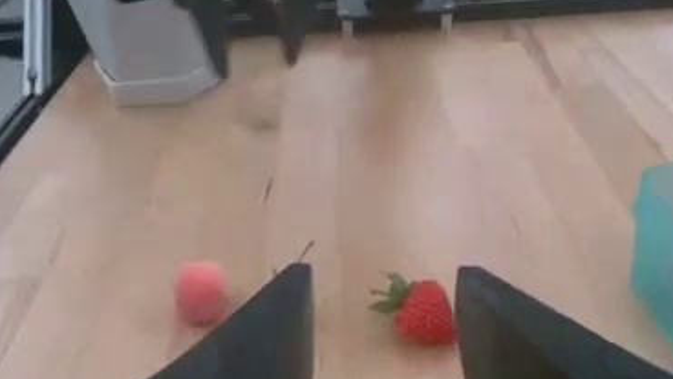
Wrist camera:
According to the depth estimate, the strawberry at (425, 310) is 30.1 centimeters from the camera.
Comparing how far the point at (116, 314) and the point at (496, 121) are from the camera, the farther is the point at (496, 121).
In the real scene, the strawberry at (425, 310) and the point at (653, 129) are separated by 28.2 centimeters, point to point.
